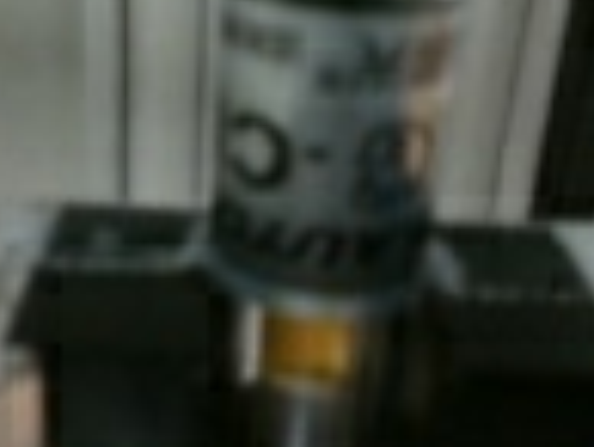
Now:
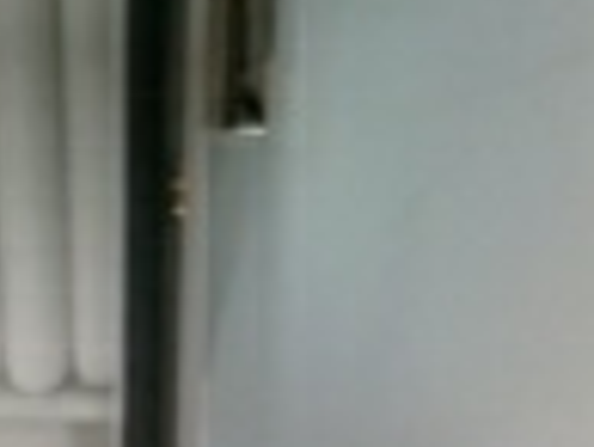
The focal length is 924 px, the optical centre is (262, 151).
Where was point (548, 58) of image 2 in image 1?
out of view
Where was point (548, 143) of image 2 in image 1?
out of view
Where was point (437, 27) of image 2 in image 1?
out of view
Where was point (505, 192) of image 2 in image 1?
out of view
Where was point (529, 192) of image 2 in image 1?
out of view
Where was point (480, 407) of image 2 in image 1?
out of view
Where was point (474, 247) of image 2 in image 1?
out of view
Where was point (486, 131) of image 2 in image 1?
out of view
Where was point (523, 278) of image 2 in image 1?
out of view
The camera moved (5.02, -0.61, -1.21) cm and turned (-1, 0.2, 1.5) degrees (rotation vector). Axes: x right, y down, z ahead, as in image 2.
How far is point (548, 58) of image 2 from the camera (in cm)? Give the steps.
Match in image 1: out of view, so can't triangulate
Estimated depth ≈ 22.9 cm
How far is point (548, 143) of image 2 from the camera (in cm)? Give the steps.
Match in image 1: out of view, so can't triangulate
Estimated depth ≈ 23.9 cm
